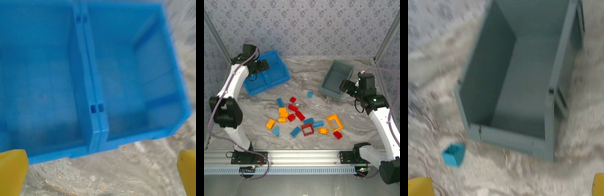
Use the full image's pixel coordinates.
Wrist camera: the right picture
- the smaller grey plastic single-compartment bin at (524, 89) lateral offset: Right by 2.8 cm.
